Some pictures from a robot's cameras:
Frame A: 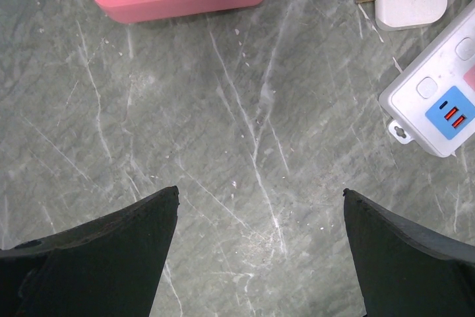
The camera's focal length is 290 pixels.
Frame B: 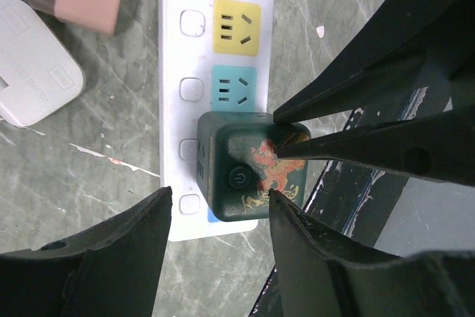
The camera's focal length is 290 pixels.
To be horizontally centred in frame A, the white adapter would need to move left.
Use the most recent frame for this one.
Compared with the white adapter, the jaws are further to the right in the image.
